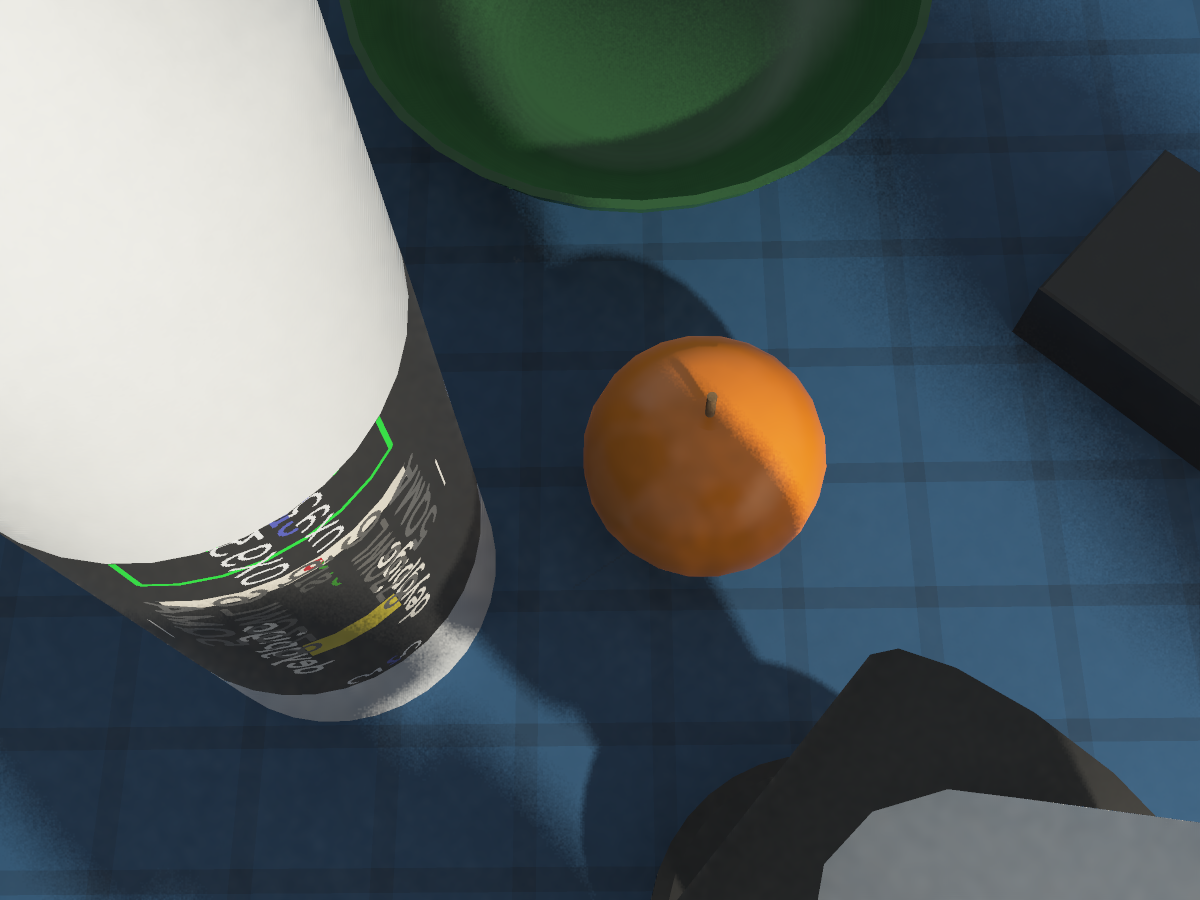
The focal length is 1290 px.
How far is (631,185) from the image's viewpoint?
15.67 inches

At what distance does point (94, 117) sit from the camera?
13.1 centimetres

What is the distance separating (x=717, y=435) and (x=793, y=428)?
0.021 m

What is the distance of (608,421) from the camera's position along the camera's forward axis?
1.082 ft

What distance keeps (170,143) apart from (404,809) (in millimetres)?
244

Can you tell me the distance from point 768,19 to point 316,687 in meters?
0.266

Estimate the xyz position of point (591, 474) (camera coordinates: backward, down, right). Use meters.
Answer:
(-0.337, 0.006, -0.002)

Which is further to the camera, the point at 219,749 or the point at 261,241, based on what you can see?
the point at 219,749

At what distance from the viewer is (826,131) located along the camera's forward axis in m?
0.381

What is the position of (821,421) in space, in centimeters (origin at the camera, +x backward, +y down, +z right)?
(-38.2, -0.8, 6.6)

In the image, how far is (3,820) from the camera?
13.61 inches

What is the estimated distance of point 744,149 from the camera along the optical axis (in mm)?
405

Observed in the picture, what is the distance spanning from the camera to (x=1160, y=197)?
1.227 feet

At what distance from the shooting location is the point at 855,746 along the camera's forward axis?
20.9cm

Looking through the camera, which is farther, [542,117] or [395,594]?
[542,117]

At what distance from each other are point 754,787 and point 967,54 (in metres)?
0.259

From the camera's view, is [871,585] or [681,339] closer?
[681,339]

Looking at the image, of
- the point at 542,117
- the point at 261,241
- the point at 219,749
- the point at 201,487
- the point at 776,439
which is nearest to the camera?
the point at 261,241

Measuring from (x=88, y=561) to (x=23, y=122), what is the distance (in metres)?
0.100

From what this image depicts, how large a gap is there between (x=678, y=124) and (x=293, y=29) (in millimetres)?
279

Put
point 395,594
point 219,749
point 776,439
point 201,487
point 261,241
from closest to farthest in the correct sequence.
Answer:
point 261,241 < point 201,487 < point 395,594 < point 776,439 < point 219,749

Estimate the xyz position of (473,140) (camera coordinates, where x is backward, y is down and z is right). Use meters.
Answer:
(-0.395, -0.095, -0.039)

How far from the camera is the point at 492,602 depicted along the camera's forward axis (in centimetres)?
36.5
